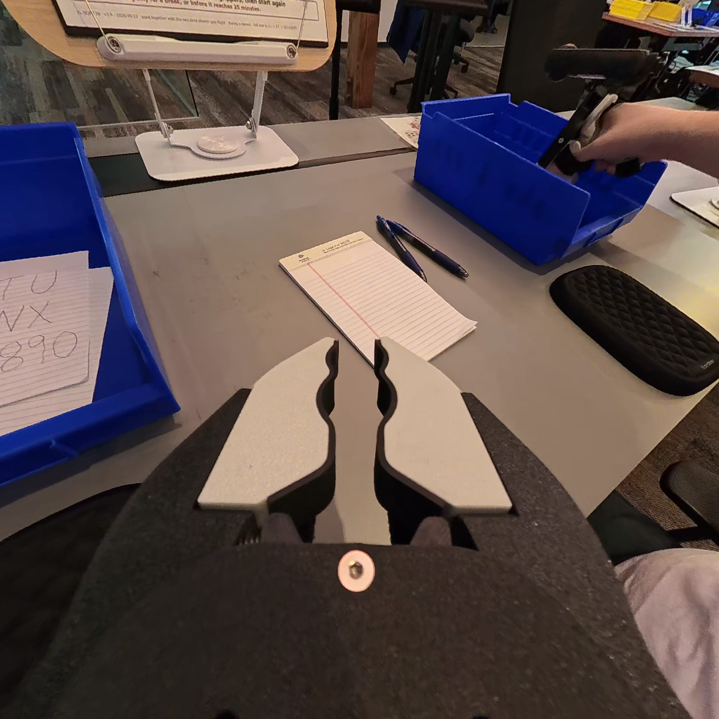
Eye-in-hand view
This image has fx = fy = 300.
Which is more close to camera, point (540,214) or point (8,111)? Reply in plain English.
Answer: Point (540,214) is in front.
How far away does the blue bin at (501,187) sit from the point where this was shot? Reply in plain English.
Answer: That's 15.7 inches.
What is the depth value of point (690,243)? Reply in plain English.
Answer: About 20.0 inches from the camera.
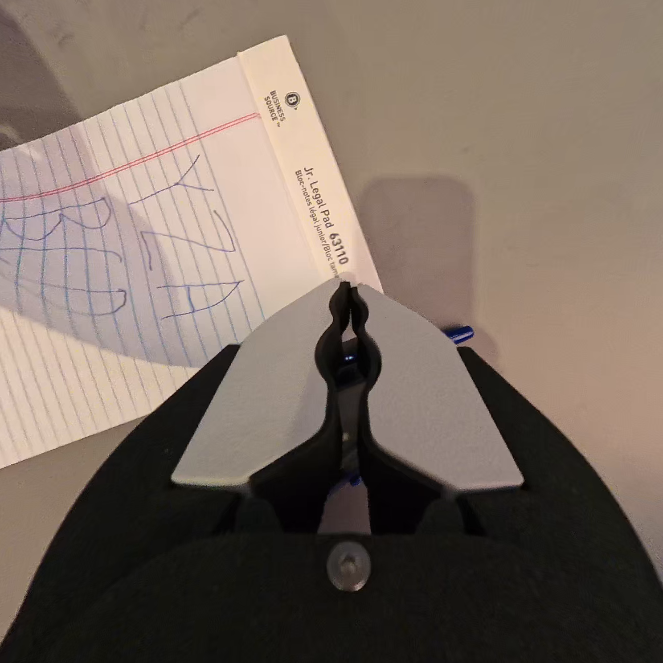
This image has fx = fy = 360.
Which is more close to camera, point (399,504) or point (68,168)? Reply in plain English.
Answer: Point (399,504) is in front.
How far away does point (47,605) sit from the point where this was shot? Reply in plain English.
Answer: That's 2.0 inches.
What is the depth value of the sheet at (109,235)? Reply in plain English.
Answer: About 6.3 inches from the camera.
